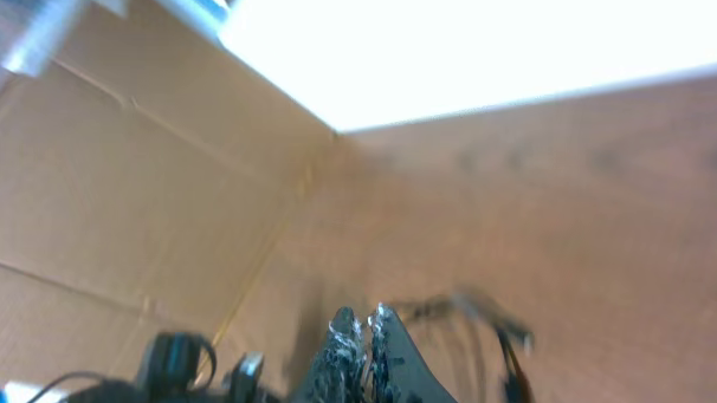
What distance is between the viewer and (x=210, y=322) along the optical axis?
3.040 ft

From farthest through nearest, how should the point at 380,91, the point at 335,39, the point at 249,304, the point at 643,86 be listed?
the point at 249,304, the point at 380,91, the point at 335,39, the point at 643,86

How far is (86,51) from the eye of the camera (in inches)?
30.06

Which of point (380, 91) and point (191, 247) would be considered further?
point (191, 247)

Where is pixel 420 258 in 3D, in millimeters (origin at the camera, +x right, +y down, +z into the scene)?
(87, 79, 535)

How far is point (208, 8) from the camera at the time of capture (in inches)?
33.67

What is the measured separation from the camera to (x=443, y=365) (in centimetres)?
41.8

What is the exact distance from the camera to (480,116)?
1.967 feet

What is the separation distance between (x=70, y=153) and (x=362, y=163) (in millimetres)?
591

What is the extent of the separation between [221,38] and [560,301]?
87.5 cm

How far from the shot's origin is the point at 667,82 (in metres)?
0.385

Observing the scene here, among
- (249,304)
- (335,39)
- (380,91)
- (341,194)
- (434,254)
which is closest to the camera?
(434,254)

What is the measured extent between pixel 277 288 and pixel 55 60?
2.052ft

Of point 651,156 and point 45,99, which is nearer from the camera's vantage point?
point 651,156

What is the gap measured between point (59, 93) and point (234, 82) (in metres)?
0.342

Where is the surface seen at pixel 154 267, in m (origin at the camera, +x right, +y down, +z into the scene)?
(-0.458, 0.149, 0.860)

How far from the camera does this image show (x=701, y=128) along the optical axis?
0.342 meters

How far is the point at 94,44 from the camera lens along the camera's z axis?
768 millimetres

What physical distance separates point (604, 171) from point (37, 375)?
1.048m

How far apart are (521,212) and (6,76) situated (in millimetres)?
919

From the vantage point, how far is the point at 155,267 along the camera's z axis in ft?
2.825

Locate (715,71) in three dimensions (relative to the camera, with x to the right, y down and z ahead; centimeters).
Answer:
(32.7, -11.9, 34.7)

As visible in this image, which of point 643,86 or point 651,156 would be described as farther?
point 643,86
